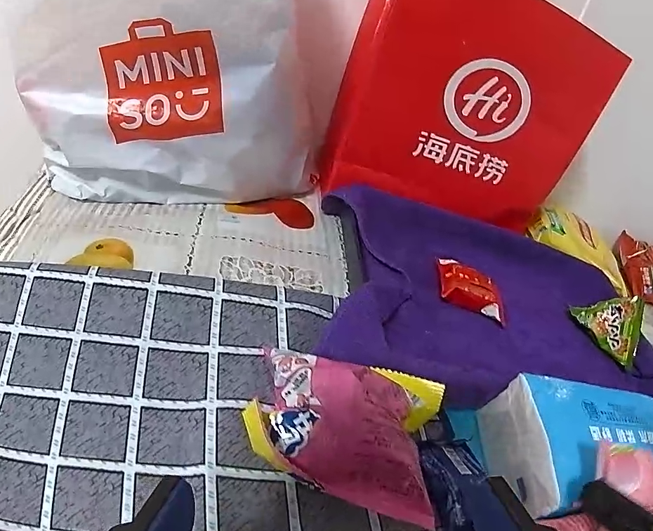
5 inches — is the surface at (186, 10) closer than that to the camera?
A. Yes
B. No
B
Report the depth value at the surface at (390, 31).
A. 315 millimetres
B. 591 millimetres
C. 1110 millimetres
A
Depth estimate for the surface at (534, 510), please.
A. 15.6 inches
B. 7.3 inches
B
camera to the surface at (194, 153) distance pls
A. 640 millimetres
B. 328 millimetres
B
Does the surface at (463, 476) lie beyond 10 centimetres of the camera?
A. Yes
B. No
A
